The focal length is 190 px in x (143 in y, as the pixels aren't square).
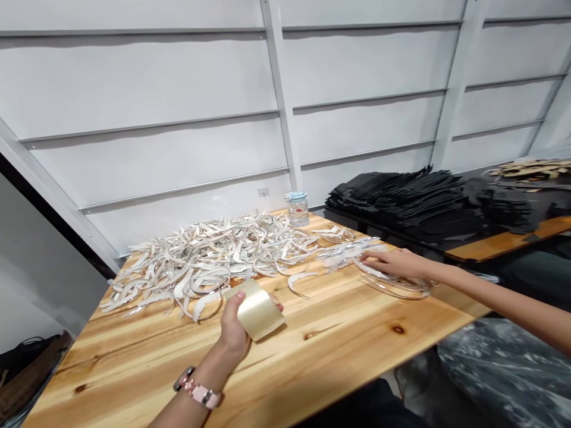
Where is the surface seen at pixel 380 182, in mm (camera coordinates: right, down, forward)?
(350, -162, 780)

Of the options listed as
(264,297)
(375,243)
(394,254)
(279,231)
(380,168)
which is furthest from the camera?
(380,168)

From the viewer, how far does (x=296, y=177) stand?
2.917 feet

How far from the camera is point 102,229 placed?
0.66 meters

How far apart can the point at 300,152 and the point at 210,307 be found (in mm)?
804

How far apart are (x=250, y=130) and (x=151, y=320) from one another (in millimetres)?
854

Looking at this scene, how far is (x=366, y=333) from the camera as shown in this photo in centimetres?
32.5

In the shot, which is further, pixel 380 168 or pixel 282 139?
pixel 380 168

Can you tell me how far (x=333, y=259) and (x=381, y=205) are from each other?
0.36 metres

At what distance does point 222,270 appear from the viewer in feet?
1.63

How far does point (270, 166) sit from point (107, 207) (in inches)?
27.62

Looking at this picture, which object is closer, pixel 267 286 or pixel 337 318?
pixel 337 318

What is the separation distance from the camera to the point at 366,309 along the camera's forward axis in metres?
0.37

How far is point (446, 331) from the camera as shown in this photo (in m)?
0.33

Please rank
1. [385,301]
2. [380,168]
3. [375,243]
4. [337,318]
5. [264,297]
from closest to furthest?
[264,297] < [337,318] < [385,301] < [375,243] < [380,168]

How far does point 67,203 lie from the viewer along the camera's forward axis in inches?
21.70

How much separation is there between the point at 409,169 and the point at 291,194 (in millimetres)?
914

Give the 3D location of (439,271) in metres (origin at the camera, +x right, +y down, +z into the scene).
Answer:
(0.255, 0.131, 0.361)

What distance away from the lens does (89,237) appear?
0.60 metres

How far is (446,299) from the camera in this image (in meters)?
0.38

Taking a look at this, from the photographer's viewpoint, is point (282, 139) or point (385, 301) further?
point (282, 139)

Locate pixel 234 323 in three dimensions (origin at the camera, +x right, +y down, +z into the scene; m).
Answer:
(-0.073, 0.206, 0.256)

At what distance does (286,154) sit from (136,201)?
2.245 feet
